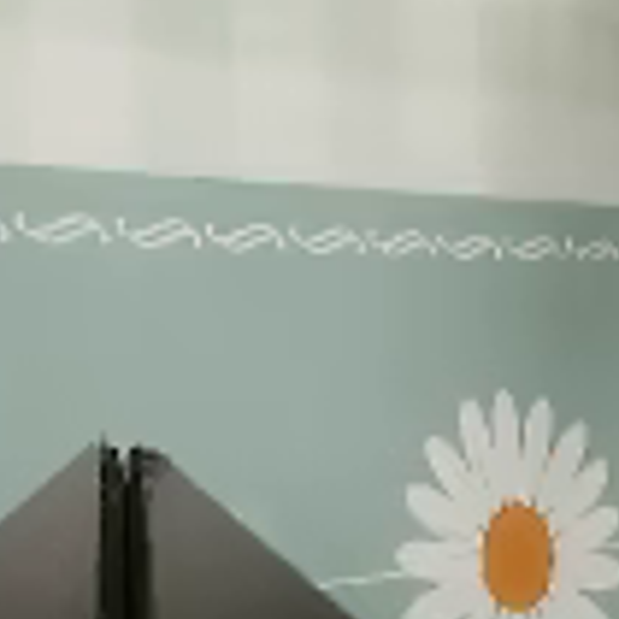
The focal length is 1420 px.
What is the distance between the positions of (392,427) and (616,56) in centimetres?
19.8

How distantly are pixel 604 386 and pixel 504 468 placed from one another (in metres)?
0.066

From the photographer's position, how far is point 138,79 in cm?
44.1

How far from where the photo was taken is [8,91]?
410 mm

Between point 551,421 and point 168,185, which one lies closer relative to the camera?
point 168,185

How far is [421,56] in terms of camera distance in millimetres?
522

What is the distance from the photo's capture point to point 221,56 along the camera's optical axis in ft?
1.518

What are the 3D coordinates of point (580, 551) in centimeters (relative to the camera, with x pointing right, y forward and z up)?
(10.2, 55.1, -9.1)

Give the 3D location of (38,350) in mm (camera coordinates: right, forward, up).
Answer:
(-79, 410, -12)

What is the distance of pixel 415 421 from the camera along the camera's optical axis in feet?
1.652

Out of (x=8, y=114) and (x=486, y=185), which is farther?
(x=486, y=185)

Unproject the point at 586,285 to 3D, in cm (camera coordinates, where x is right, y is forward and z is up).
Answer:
(10.7, 56.9, 0.9)

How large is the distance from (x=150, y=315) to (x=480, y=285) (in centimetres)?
14.6

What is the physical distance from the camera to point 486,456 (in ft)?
1.721

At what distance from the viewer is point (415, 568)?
496 mm

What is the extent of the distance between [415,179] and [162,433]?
0.468ft

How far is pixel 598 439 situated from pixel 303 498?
0.149 metres

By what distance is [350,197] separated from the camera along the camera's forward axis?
494 millimetres

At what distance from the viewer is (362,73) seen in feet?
1.647

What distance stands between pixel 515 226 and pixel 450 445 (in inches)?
3.55
